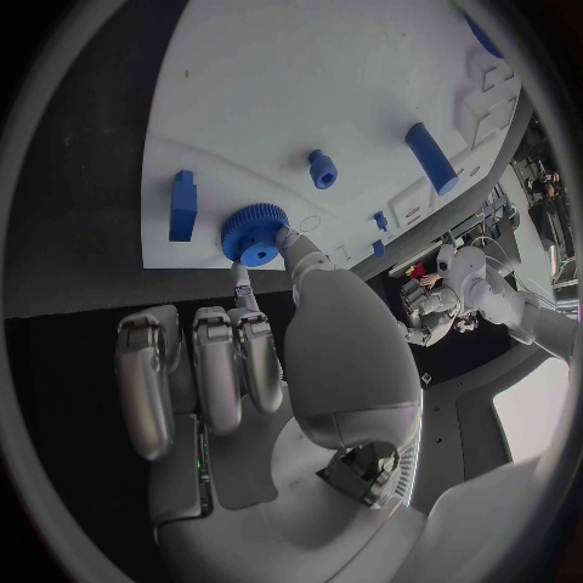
Towing the blue block at x=185, y=205 and the round blue toothed gear away from the lens together, is the blue block at x=185, y=205 the trailing one?
Options: yes | no
Answer: yes
To touch the round blue toothed gear, would the camera have to travel farther than the blue block at x=185, y=205 is from it?
Options: no | yes
Answer: yes
Which side, left or right, should the arm veer to deliberately nudge the blue block at x=185, y=205?
Options: right | left
Answer: left
